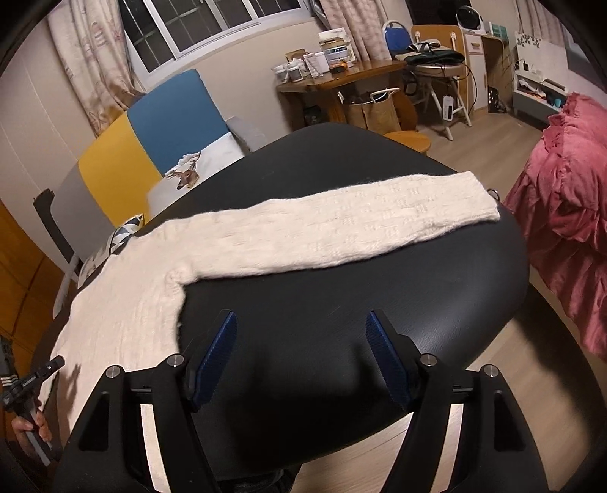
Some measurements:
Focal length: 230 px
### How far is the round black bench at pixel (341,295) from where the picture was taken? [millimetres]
approximately 195 millimetres

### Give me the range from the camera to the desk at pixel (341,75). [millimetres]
approximately 760 millimetres

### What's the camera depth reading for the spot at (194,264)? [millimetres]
approximately 283 millimetres

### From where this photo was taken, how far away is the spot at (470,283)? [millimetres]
approximately 154 millimetres

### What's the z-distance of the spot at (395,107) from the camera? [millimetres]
approximately 921 millimetres

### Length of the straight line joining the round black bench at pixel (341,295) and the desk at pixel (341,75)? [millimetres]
approximately 976 millimetres

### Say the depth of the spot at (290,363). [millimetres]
approximately 172 millimetres

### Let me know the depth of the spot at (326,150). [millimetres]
approximately 376 millimetres

